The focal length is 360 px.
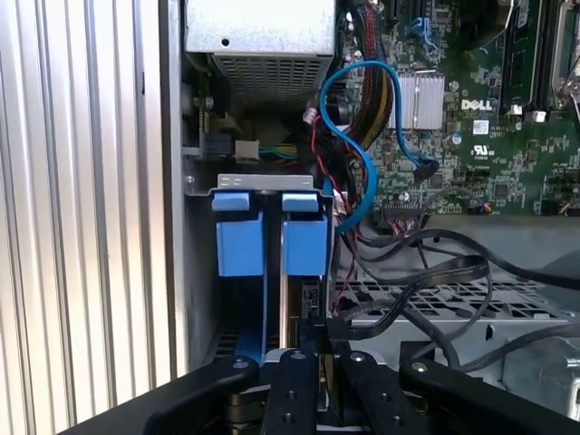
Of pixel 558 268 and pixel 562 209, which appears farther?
pixel 562 209

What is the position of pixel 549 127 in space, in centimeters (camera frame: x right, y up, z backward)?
(21.8, 8.0, -29.9)

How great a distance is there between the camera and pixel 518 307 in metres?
0.26

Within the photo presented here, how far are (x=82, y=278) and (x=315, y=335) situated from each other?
0.27 metres

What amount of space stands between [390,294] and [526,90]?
188mm

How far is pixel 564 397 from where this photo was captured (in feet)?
0.60

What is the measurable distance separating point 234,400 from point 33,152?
1.046 ft

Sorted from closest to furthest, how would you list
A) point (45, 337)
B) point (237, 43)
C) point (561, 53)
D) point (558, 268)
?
point (237, 43)
point (558, 268)
point (561, 53)
point (45, 337)

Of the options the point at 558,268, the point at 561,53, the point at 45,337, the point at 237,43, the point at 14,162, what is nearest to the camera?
the point at 237,43

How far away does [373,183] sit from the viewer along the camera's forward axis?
19.9 centimetres

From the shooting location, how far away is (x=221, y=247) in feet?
0.55

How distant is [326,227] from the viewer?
171mm

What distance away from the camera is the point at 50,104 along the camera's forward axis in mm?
310

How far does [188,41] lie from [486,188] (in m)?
0.27

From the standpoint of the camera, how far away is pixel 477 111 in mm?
295

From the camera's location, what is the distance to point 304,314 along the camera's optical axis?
0.588ft

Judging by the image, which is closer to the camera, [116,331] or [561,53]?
[561,53]

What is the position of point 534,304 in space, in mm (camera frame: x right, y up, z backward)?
(183, -62, -266)

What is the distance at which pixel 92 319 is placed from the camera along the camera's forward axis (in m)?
0.34

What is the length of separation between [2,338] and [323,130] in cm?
35.8

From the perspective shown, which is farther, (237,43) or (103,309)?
(103,309)

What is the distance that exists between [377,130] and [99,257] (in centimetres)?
26.9

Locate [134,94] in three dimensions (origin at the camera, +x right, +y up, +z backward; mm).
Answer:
(-137, 111, -311)
